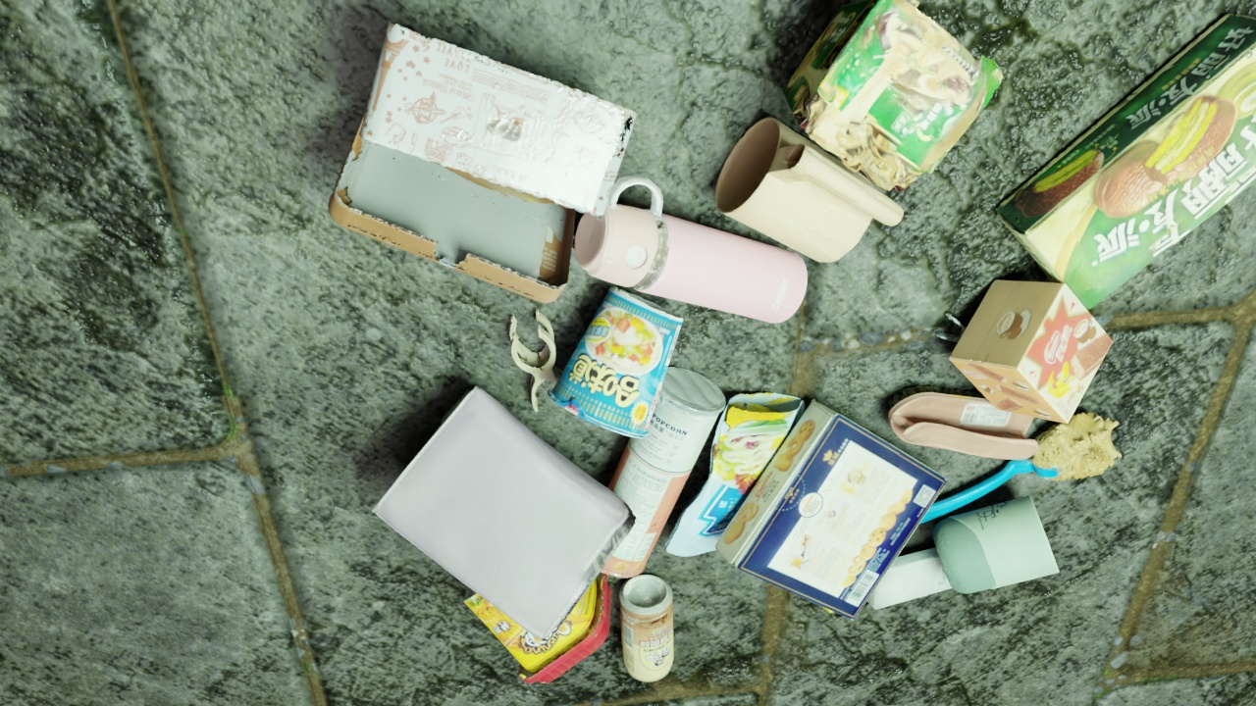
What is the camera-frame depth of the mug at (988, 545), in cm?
96.2
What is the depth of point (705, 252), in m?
0.703
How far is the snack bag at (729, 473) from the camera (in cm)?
90.8
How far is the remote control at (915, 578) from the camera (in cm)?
100.9
